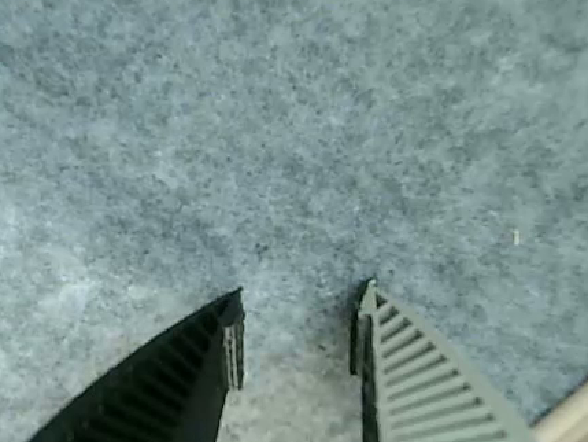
Depth of the point at <324, 0> from the viewer?
[A] 1.9 inches
[B] 0.4 inches
[C] 4.0 inches
[D] 0.9 inches
[C]
the point at <95, 423> vs the point at <358, 404>, which is further away
[A] the point at <358, 404>
[B] the point at <95, 423>
[A]
What is the Euclidean distance between the point at <358, 404> and the point at <270, 236>?
[A] 4.0 inches
[B] 2.6 inches
[C] 1.0 inches
[D] 1.6 inches
[D]
dist the point at <378, 37> to the point at <58, 235>?
[A] 0.6 inches
[B] 2.7 inches
[C] 5.5 inches
[D] 1.3 inches
[B]
The point at <230, 205> and the point at <324, 0>: distance?
[A] 1.1 inches
[B] 1.5 inches
[B]
